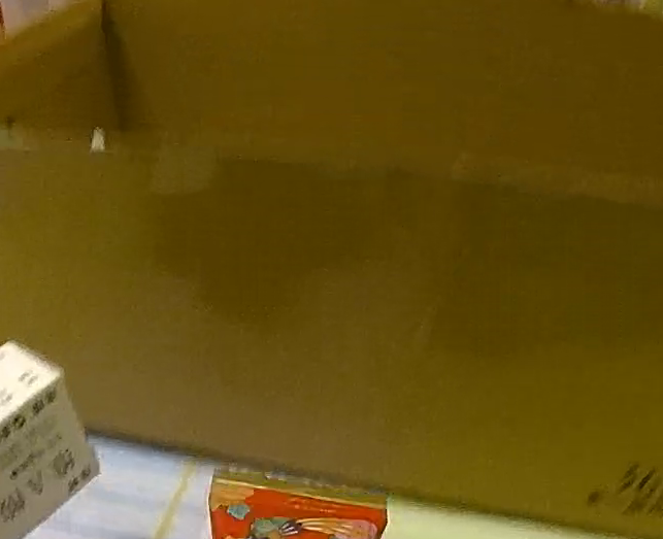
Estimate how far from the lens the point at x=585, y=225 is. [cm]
Roughly 18.6 cm.
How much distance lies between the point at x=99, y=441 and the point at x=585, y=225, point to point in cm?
Roughly 20.7 cm.
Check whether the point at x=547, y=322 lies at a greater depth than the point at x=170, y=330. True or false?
False.
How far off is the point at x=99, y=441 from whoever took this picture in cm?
Roughly 29.5 cm.
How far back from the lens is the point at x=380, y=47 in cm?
Roughly 39.1 cm.
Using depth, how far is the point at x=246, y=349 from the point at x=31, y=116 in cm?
Roughly 20.5 cm.
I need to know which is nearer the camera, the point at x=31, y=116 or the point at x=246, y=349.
The point at x=246, y=349.
